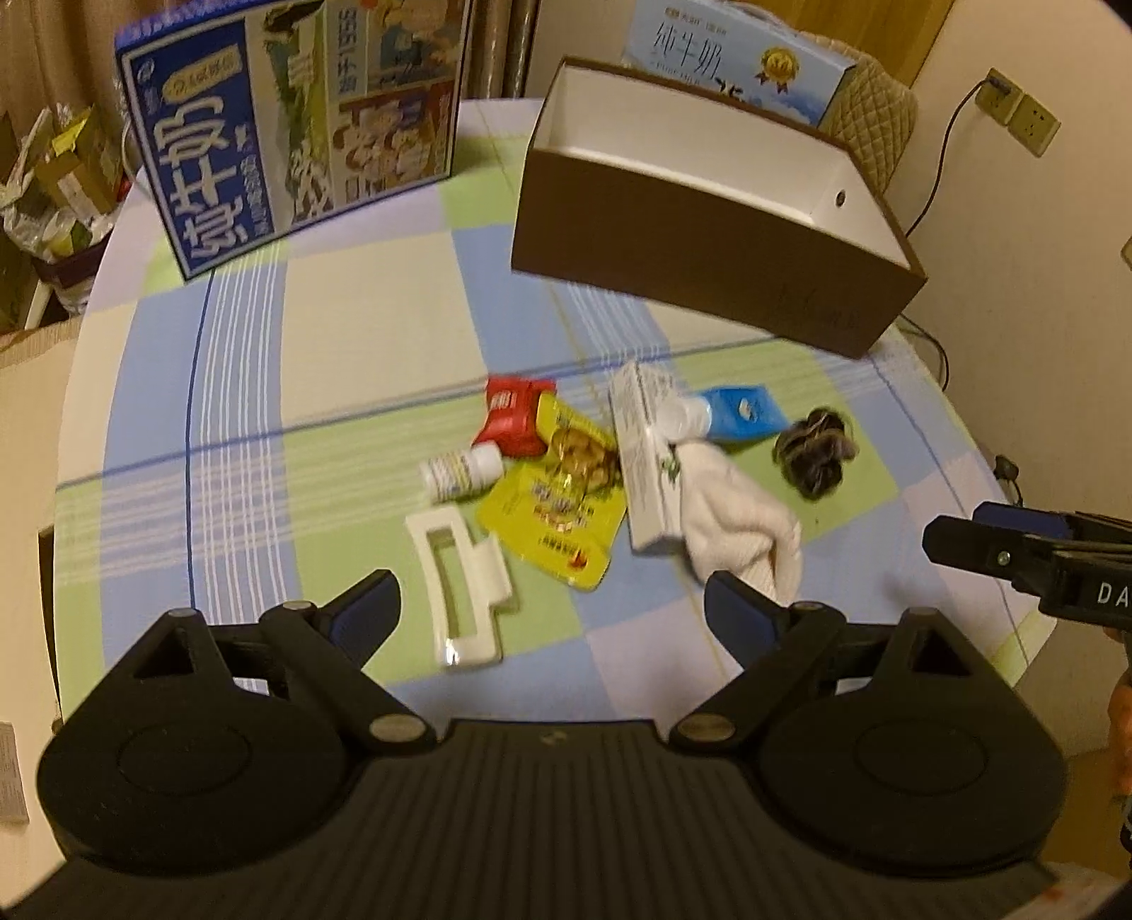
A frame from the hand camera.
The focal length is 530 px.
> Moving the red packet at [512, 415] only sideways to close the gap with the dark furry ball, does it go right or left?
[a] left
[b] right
b
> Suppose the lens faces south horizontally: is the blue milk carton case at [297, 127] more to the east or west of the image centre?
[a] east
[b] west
a
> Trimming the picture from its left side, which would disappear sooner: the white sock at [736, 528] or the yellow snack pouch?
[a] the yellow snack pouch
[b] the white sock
a
